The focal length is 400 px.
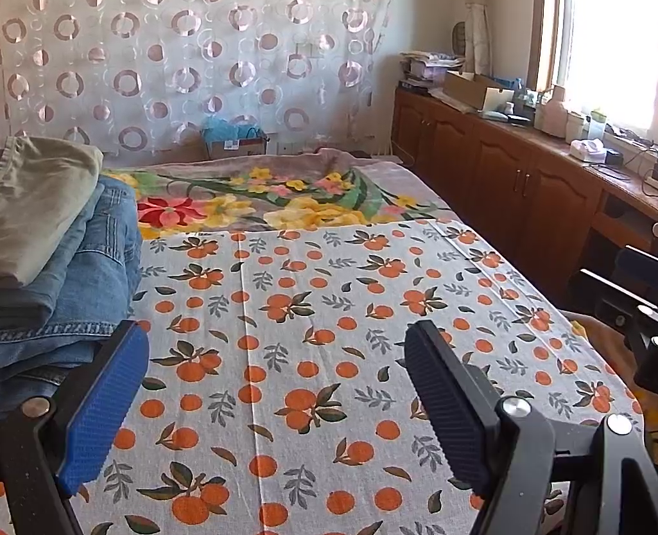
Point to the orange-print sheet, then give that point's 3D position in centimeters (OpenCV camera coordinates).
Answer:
(318, 374), at (-0.9, 10.0, 36.4)

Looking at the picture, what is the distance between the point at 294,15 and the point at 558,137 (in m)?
1.50

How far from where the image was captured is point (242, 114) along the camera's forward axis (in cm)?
203.9

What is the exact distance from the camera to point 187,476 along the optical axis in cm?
25.7

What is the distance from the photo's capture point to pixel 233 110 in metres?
2.02

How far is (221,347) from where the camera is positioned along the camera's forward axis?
376mm

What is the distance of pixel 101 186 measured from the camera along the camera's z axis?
375 mm

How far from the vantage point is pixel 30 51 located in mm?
1383

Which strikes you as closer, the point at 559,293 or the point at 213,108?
the point at 559,293

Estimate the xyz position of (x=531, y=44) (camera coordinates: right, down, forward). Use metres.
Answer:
(1.130, -1.128, 1.669)

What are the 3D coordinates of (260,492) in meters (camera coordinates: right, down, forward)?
(-0.045, 0.168, 0.258)

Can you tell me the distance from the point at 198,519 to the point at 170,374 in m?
0.15

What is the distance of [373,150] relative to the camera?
2.40 meters

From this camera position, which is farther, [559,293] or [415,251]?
[559,293]

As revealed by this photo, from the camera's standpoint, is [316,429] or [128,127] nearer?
[316,429]

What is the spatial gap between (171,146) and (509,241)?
1795 millimetres

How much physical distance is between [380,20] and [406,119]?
0.62 m

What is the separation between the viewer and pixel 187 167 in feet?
4.42

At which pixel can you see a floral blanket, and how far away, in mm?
[273,194], 1271 mm
